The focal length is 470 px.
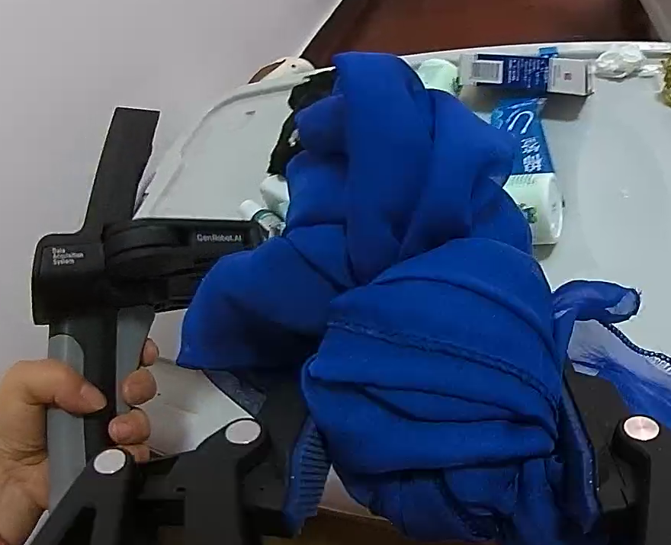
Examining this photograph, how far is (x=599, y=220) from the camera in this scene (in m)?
0.28

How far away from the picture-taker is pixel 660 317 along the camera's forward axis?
226mm

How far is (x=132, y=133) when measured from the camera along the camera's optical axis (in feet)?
0.77

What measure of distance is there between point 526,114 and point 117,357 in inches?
13.03

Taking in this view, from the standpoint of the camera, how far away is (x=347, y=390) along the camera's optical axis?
8.6 centimetres

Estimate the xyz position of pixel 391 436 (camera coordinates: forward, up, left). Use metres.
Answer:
(0.081, -0.030, -0.009)

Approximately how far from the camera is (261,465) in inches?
3.12

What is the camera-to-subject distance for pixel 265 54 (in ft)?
3.56

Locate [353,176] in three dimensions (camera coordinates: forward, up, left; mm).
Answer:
(97, 20, -4)

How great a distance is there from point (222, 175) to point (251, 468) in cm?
43.8

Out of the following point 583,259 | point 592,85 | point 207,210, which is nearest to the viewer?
point 583,259

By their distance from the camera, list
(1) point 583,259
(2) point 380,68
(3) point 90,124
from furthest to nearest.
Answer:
(3) point 90,124, (1) point 583,259, (2) point 380,68

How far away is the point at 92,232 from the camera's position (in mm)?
202

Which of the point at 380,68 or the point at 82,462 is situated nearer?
the point at 380,68

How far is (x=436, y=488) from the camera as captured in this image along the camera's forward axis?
81 mm

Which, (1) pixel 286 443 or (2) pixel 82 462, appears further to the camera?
(2) pixel 82 462

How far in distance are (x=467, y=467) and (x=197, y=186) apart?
1.516 feet

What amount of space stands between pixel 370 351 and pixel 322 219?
0.109ft

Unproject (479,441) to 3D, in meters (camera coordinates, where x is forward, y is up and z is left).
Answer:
(0.077, -0.031, -0.024)

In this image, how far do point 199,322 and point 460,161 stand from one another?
7.8 centimetres

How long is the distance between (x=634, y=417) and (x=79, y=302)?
217mm

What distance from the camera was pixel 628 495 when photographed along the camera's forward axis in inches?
2.28

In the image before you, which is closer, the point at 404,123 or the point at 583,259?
the point at 404,123
